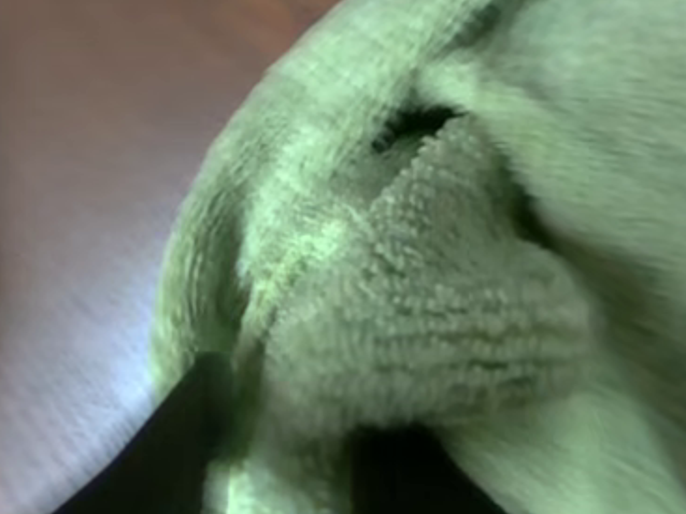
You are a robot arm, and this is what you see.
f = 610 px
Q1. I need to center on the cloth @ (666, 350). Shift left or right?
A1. right

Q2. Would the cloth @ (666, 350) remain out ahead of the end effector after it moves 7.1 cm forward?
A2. No.

